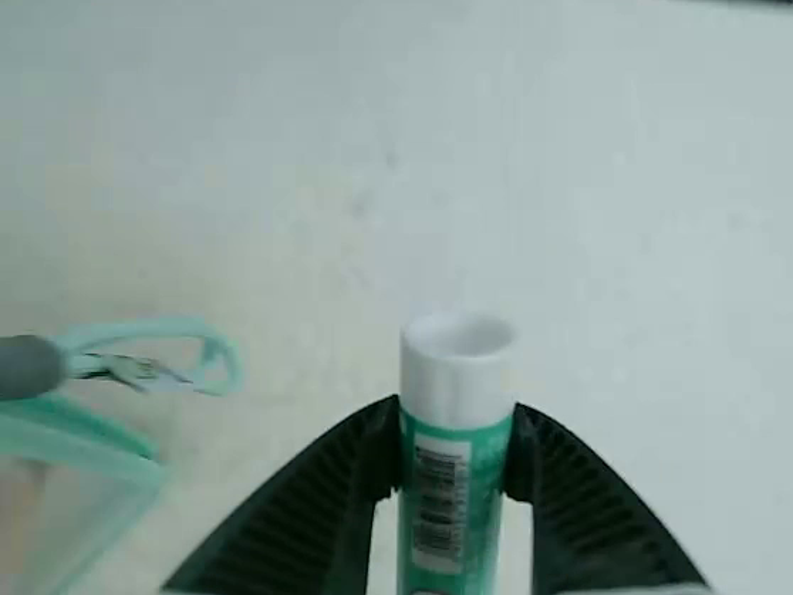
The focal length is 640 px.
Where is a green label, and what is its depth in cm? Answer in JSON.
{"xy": [449, 507], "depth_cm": 12.8}
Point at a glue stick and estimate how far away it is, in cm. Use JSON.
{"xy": [456, 388], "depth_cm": 11.7}
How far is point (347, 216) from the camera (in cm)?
33.3
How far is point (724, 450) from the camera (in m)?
0.339
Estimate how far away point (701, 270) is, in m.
0.359
